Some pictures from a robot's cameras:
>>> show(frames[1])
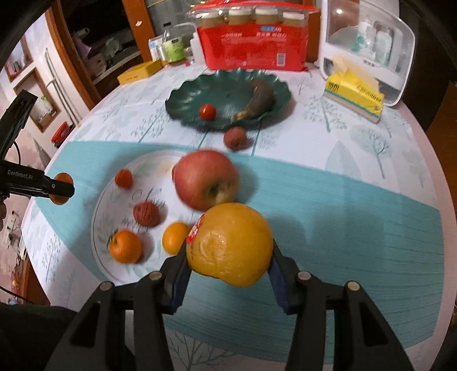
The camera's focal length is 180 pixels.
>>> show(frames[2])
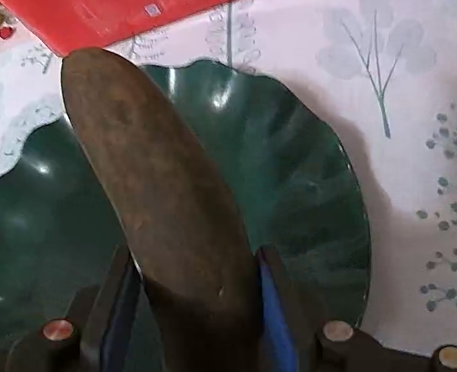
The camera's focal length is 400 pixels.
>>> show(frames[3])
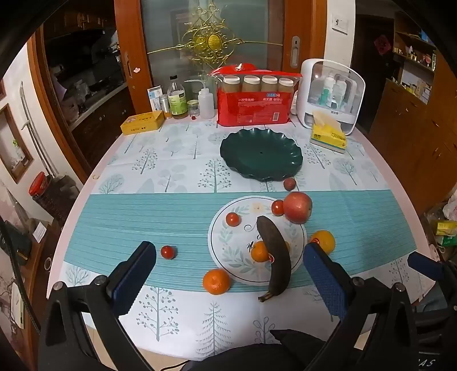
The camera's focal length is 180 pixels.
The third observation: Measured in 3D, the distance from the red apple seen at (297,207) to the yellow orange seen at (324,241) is eight centimetres.
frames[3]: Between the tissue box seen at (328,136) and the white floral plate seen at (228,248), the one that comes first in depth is the white floral plate.
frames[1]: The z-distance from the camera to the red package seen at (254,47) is thirty-two centimetres.
